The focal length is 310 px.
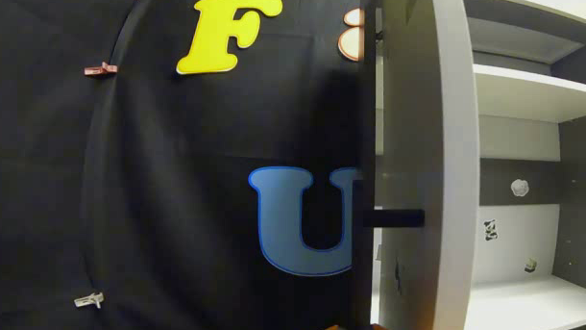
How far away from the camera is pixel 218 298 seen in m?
0.760

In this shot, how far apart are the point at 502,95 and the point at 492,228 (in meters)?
0.376

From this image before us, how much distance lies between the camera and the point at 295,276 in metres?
0.759

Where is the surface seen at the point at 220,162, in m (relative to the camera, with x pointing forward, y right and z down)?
(0.791, -0.191, -0.010)

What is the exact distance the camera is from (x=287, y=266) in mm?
763

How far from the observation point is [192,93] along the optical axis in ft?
2.645

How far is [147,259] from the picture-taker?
2.515 ft

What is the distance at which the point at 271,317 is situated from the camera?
2.461ft

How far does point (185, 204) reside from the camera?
779 mm

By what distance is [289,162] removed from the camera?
2.563 ft

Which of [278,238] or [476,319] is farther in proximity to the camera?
[278,238]

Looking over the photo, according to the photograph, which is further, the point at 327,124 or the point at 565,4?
the point at 327,124

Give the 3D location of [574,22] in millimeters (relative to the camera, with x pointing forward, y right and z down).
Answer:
(327, 495, -324)

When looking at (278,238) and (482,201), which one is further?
(278,238)

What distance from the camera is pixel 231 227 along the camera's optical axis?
2.545ft

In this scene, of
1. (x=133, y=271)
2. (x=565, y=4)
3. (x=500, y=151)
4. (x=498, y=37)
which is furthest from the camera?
(x=133, y=271)

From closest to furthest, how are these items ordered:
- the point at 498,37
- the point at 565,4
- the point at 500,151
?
the point at 565,4 < the point at 498,37 < the point at 500,151

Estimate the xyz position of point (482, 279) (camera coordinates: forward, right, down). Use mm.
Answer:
(596, 453, 318)

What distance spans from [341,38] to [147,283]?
3.164 ft

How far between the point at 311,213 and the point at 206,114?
1.345ft

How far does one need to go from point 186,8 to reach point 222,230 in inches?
30.72

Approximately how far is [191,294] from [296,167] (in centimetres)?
49.9

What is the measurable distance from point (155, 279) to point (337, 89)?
78.2cm
